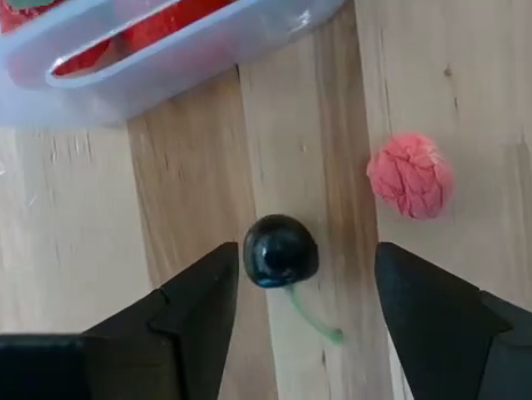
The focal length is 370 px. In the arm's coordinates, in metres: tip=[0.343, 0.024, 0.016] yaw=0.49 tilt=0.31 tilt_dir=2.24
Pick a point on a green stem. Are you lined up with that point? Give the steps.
Green stem: at (309, 316)
Going straight down, the gripper lands at: (313, 251)
Gap right in the picture ≈ -0.002 m
Gap up in the picture ≈ -0.026 m
Picture right, in the arm's axes = (cos(yaw), sin(yaw)) = (cos(0.49), sin(0.49)) = (0.882, 0.471)
Picture up, in the arm's axes = (-sin(yaw), cos(yaw)) = (-0.471, 0.882)
Move = gap right * picture right + gap up * picture up = -0.002 * (0.882, 0.471) + (-0.026) * (-0.471, 0.882) = (0.010, -0.024) m
Target = tip + move = (0.343, 0.024) + (0.010, -0.024) = (0.353, 0.000) m
Length of the move = sqrt(0.010^2 + (-0.024)^2) = 0.026 m
Lined up (within 0.02 m)? 0.026 >= 0.02, so no
